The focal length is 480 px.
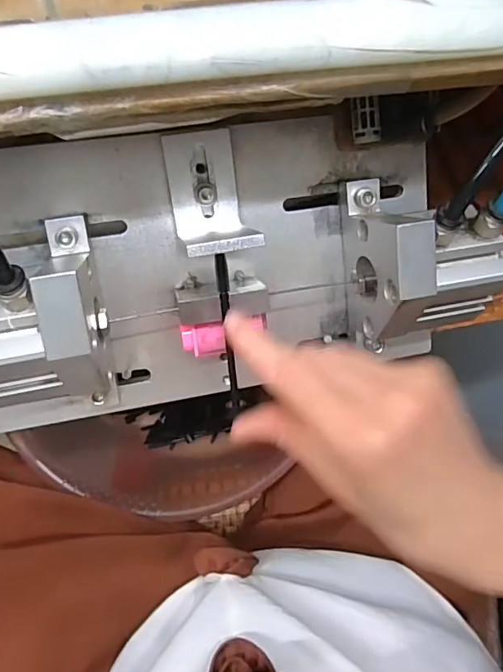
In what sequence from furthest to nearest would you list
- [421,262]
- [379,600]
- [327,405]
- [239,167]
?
1. [379,600]
2. [239,167]
3. [421,262]
4. [327,405]

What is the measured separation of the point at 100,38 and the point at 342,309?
0.20 metres

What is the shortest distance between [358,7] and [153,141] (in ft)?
0.40

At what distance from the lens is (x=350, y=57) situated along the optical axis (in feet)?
0.57

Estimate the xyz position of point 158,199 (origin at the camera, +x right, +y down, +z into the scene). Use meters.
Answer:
(-0.052, -0.077, 0.257)

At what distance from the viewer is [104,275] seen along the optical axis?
26.6cm

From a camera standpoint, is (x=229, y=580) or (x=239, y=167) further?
(x=229, y=580)

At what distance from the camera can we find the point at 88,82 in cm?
16.0

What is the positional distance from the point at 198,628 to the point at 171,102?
1.125 feet

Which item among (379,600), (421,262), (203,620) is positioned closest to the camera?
(421,262)

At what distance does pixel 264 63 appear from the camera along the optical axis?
0.17 meters

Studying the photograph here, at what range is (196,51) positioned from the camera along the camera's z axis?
162mm

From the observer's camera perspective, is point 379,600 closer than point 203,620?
No

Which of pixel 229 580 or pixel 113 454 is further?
pixel 113 454

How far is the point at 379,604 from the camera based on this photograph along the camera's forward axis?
0.40 m

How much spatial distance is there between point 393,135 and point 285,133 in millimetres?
64

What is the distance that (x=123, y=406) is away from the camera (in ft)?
0.95

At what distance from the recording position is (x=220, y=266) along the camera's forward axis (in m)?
0.25

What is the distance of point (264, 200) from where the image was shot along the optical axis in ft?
0.89

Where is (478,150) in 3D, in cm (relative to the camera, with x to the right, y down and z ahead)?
(15.5, -12.8, 32.0)

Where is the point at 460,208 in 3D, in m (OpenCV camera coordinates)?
(0.099, -0.061, 0.225)

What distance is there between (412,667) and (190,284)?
30.5cm

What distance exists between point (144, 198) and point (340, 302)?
0.14 m
